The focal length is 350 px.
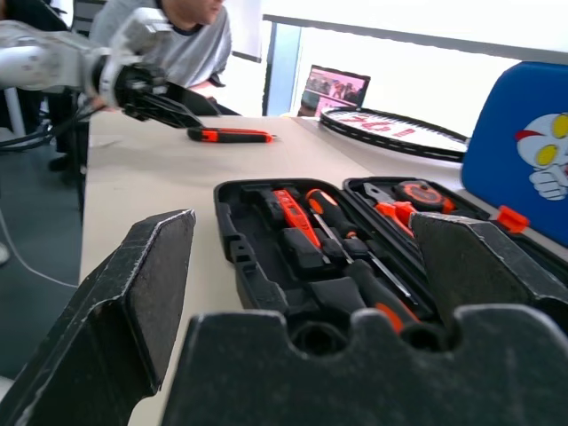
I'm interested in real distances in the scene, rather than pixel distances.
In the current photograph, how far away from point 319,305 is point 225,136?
357 millimetres

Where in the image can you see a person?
[178, 40]

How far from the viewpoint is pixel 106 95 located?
404 mm

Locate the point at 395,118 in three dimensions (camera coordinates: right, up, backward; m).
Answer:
(0.234, 0.183, -0.711)

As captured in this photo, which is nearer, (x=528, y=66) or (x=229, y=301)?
(x=229, y=301)

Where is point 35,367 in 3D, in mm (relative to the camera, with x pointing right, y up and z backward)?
(-38, -25, -54)

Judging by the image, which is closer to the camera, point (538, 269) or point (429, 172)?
point (538, 269)

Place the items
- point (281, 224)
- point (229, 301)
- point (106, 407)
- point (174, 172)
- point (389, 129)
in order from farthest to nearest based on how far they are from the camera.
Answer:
1. point (389, 129)
2. point (174, 172)
3. point (281, 224)
4. point (229, 301)
5. point (106, 407)

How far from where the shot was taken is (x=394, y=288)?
25.8 centimetres

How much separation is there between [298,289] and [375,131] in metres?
0.462

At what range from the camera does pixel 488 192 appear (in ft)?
1.439

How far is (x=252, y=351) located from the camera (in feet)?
0.154

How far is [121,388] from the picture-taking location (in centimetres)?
6.2

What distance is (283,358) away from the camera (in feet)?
0.151

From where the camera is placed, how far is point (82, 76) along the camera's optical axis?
1.330 ft

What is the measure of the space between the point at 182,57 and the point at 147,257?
111.9 cm

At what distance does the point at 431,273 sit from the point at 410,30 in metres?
0.936

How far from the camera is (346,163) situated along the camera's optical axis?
0.527 metres
